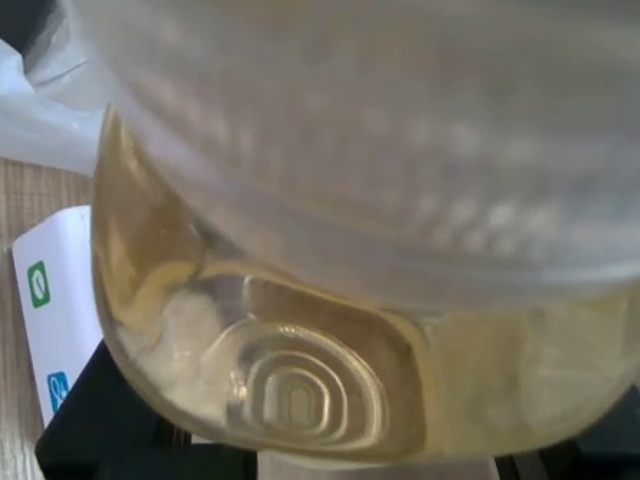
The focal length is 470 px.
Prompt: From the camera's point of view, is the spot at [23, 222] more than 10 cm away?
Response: Yes.

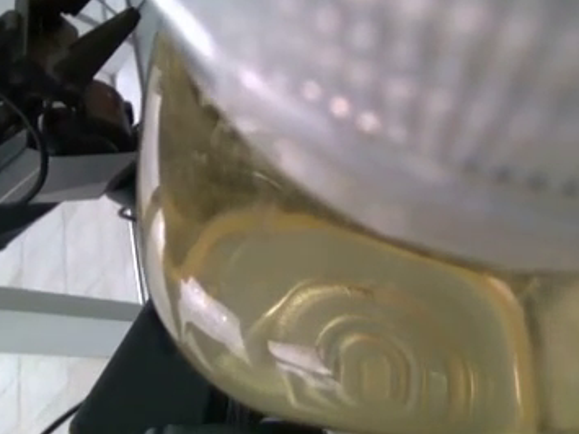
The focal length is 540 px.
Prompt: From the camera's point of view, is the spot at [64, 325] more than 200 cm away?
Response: No.

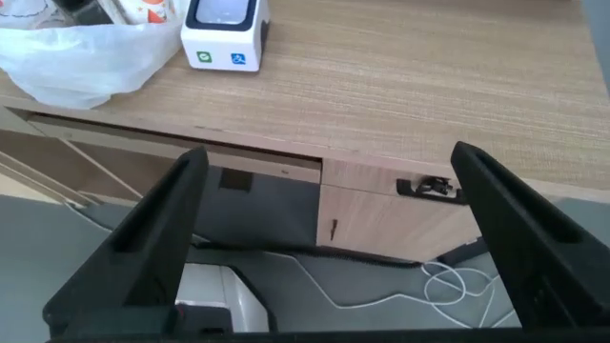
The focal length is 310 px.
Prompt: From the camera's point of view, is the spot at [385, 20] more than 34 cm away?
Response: Yes.

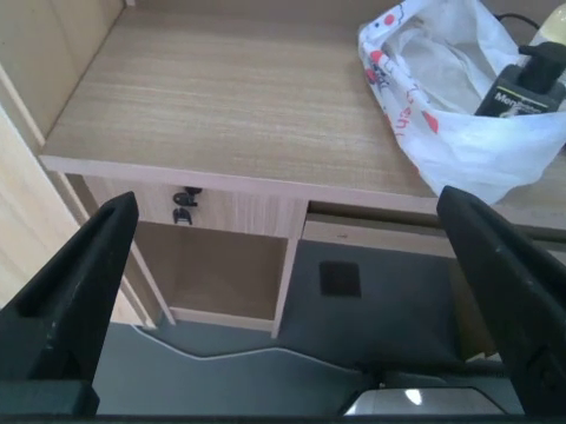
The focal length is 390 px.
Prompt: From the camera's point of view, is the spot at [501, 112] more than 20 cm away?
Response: Yes.

